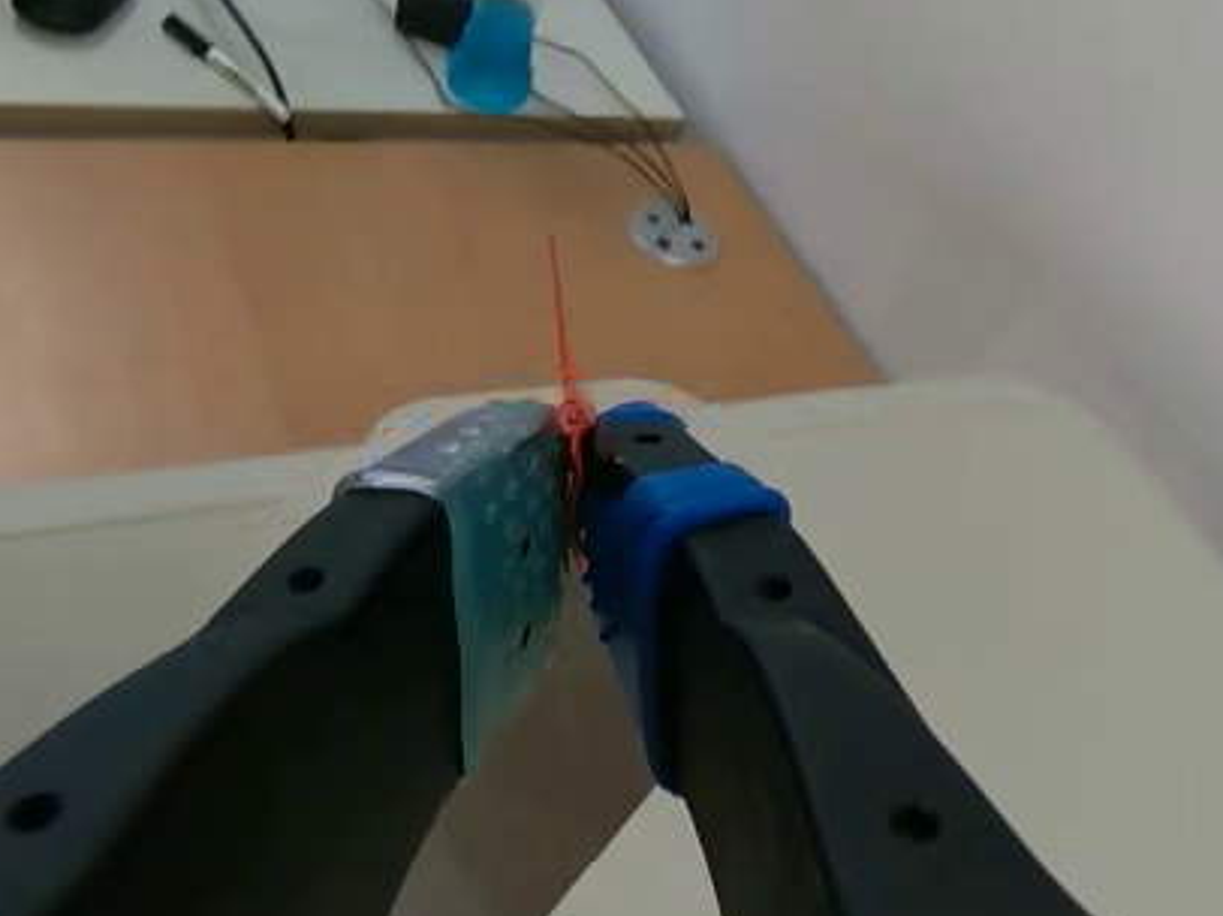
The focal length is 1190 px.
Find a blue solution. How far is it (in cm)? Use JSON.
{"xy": [486, 73], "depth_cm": 93.8}
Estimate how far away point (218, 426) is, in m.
0.682
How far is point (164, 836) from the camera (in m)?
0.066
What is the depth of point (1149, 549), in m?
0.514
